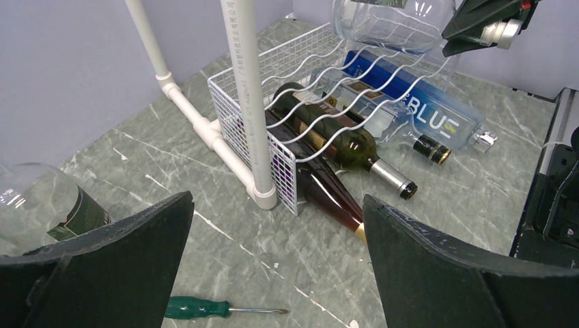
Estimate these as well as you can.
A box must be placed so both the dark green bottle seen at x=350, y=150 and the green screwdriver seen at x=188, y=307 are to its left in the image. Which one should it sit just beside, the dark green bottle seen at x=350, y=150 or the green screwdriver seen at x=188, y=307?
the dark green bottle

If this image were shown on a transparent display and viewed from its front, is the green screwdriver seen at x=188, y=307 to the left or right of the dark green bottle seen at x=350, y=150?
left

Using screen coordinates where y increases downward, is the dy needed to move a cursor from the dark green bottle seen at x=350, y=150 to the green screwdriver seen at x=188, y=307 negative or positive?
positive

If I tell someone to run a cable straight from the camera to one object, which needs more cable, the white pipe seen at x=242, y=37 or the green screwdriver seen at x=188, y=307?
the green screwdriver

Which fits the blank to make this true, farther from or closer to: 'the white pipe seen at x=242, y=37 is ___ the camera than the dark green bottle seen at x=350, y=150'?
closer to

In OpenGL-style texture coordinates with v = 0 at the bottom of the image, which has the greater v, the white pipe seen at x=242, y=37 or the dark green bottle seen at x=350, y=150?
the white pipe

